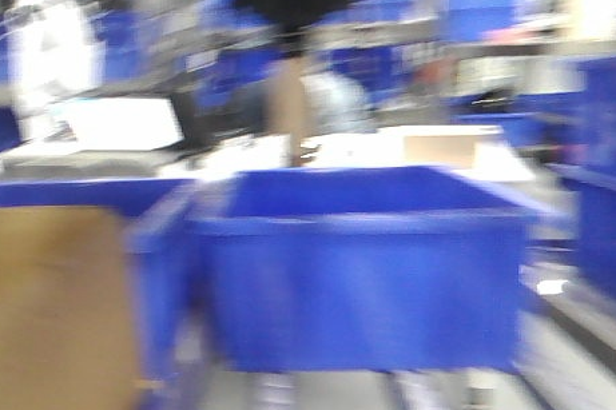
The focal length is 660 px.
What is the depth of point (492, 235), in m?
0.639
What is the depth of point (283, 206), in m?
0.998
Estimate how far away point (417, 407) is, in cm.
63.2
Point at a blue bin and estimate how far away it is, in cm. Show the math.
Location: (378, 269)
Opposite edges: (210, 270), (519, 268)
Apparent span = √((519 − 210)² + (270 − 268)²) = 309 px
True span ≈ 30.8 cm
Distance = focal length × true span ÷ apparent span = 660 × 30.8 ÷ 309 = 65.8 cm
